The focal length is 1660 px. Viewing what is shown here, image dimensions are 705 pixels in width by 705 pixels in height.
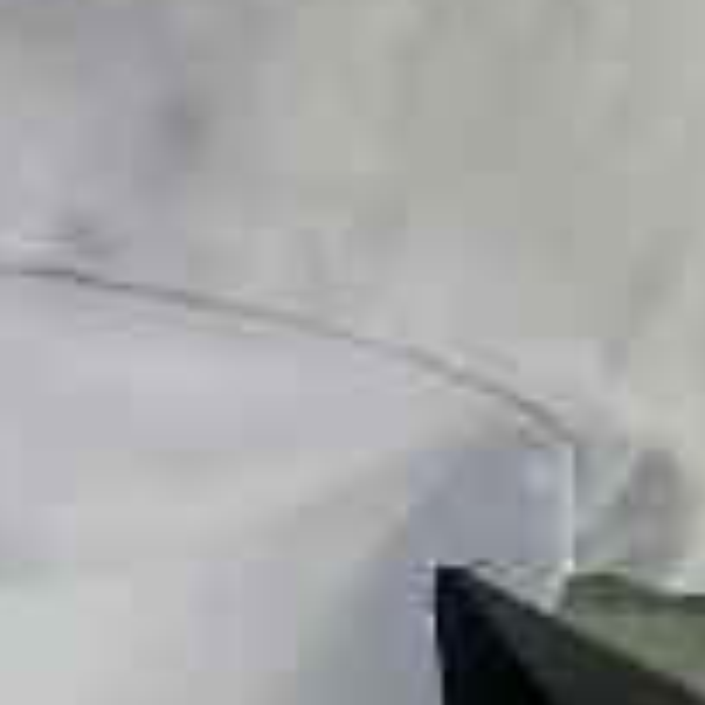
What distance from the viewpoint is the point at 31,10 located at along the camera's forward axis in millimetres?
156

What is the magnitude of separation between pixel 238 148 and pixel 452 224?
0.155ft

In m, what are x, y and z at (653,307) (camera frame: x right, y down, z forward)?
(0.049, -0.007, 0.283)

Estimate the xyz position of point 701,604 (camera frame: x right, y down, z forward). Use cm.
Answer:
(7.5, 5.5, 37.5)

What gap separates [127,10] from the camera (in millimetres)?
165

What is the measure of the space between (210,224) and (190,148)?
12 mm

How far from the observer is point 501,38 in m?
0.213

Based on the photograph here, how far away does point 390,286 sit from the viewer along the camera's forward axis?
22.6cm

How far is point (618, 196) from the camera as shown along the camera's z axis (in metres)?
0.255

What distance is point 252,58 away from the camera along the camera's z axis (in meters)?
0.183

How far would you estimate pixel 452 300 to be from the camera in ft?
0.780

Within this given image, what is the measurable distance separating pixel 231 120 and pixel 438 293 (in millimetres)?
57

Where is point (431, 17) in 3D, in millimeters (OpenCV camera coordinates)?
(9, -40, 201)

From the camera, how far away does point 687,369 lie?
30.5 cm

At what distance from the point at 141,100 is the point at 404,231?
56mm

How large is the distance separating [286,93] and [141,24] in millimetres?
27

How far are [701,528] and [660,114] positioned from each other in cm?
12.4

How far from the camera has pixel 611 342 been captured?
0.914ft
